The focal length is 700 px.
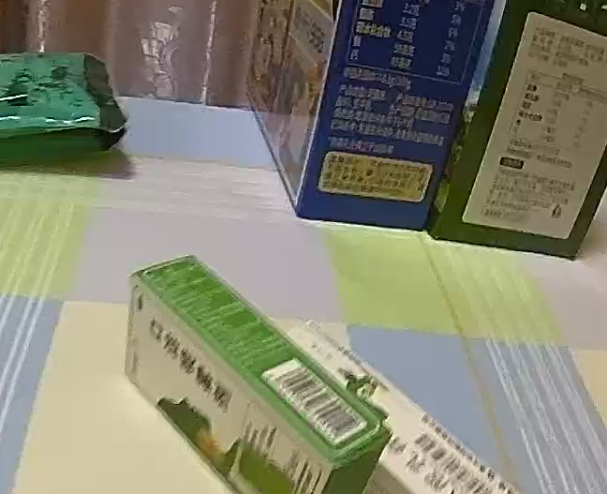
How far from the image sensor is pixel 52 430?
261 mm

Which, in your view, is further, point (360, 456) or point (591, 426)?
point (591, 426)

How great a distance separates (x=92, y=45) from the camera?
4.281 feet

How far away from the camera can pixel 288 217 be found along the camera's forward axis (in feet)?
1.481

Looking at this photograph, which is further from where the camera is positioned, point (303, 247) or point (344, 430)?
point (303, 247)

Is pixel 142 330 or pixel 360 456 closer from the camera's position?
pixel 360 456

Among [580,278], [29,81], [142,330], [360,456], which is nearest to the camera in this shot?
[360,456]

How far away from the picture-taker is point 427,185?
0.459 metres

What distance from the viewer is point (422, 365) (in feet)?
1.168

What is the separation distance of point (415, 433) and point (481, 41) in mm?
251

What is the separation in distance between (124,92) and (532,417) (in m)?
1.199

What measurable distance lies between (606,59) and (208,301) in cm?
31.9

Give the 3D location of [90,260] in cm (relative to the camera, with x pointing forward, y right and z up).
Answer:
(36.5, -11.4, -0.6)

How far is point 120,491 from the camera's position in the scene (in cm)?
24.5

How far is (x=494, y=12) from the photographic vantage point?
0.399 meters

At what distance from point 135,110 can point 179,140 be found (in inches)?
2.39

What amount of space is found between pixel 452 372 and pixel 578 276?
0.186 metres

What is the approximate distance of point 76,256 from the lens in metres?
0.364

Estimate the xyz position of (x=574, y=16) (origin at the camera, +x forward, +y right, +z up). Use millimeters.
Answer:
(400, 174, 146)

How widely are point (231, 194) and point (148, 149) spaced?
0.079 m

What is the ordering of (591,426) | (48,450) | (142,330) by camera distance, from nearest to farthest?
(48,450)
(142,330)
(591,426)

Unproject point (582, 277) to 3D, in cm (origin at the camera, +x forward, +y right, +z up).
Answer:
(48.5, 20.5, -1.6)

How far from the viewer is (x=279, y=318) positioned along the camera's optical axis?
360 millimetres
